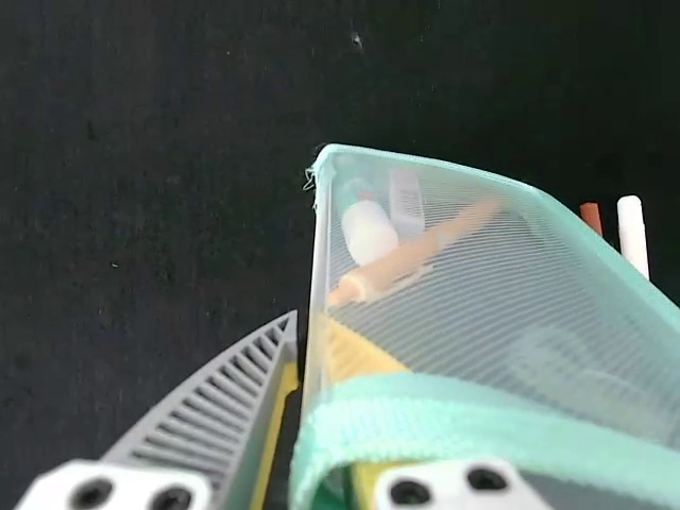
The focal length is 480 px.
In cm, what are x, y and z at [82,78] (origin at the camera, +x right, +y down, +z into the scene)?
(-11.4, -7.9, 22.4)

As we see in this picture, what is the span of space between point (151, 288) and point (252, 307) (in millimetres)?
52

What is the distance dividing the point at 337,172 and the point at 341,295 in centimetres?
5.4

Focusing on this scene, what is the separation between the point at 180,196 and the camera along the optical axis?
0.236m

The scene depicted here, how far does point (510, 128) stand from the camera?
230 mm

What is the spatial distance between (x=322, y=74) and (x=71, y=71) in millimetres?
115

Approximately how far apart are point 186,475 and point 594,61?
0.785ft

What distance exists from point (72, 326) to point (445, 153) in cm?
20.8

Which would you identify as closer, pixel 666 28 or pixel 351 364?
pixel 351 364

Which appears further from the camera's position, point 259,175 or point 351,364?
point 259,175

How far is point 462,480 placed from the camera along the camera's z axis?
7.2cm

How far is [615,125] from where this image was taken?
0.755ft

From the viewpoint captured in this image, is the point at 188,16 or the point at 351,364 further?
the point at 188,16

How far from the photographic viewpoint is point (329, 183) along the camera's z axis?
0.196m

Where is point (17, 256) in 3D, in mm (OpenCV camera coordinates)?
(-156, 4, 242)

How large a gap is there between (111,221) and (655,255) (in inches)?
10.78

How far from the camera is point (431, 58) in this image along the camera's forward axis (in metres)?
0.222

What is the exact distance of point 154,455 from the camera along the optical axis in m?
0.084

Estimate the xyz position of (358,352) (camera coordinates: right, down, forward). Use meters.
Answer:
(0.007, 0.024, 0.113)

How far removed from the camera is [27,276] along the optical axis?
245 millimetres

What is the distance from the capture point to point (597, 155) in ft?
0.765
